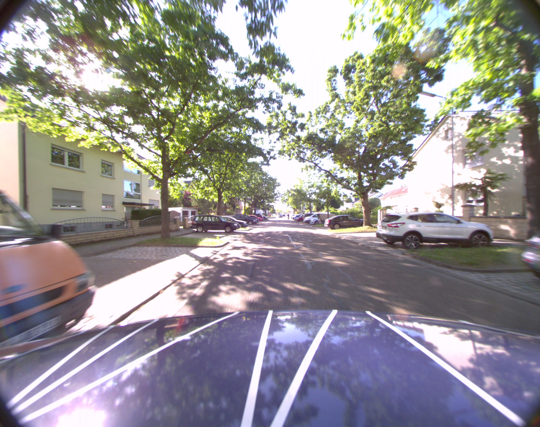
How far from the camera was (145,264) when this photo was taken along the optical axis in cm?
649

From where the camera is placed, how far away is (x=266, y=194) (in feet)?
139

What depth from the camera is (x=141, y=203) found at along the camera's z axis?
65.8 feet

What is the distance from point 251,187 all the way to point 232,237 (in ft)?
83.1

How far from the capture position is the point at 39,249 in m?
2.54

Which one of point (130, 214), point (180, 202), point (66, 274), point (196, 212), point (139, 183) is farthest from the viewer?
point (180, 202)

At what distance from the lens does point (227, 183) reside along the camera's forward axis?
18.9 meters

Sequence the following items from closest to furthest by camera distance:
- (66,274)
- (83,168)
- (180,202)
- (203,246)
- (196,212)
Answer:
1. (66,274)
2. (203,246)
3. (83,168)
4. (196,212)
5. (180,202)

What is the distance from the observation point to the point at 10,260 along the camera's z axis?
2026 millimetres

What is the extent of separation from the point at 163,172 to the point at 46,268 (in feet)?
30.0

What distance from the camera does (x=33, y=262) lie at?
217 cm

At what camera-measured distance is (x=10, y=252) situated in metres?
2.14

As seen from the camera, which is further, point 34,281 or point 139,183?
point 139,183

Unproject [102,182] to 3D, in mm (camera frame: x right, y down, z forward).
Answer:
(-13738, -2696, 15459)

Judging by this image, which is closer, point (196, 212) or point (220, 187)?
point (220, 187)

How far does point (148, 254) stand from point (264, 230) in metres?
12.0

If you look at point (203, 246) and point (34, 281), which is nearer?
point (34, 281)

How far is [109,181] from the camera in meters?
16.1

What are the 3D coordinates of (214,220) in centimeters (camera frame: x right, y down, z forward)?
(-544, 49, 1811)

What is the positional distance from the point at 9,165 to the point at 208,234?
11.7 metres

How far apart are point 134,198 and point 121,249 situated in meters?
14.0

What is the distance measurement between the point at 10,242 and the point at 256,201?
4581cm

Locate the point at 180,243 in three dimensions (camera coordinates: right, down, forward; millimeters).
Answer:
(-4733, 1450, 9859)
